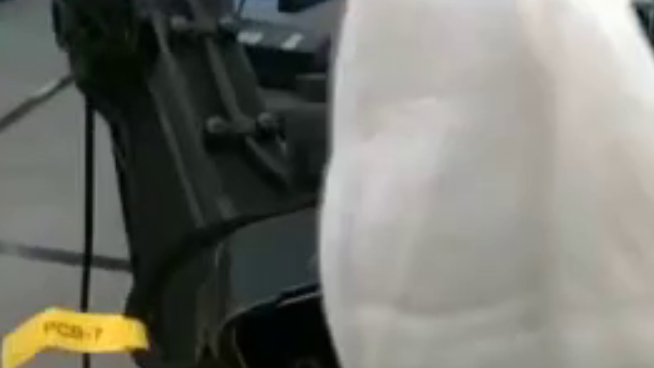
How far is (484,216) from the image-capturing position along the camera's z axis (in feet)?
0.21

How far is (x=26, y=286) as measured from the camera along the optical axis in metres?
2.34

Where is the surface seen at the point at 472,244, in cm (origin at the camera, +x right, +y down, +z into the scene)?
(1.2, 0.5, 6.5)

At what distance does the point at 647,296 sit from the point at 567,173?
0.48 inches

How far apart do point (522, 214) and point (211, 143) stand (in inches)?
12.05

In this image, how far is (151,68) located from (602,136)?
1.117ft

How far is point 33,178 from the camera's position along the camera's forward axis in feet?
9.57

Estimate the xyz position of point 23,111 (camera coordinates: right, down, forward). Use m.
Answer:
(-1.187, -0.288, 3.424)

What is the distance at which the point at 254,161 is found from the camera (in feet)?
1.20

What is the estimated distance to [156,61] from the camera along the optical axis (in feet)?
1.26

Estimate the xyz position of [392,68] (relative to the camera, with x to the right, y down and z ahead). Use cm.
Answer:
(0.6, -1.0, 7.2)

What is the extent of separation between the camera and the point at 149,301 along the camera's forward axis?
14.71 inches

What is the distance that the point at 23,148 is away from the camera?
3114 millimetres

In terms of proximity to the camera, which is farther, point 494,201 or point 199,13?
point 199,13

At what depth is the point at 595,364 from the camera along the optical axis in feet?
0.20

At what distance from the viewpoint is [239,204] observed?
0.35 metres

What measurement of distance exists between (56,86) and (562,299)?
12.572 ft

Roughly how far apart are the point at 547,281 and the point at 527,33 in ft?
0.07

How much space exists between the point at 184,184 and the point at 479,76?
30.0 cm
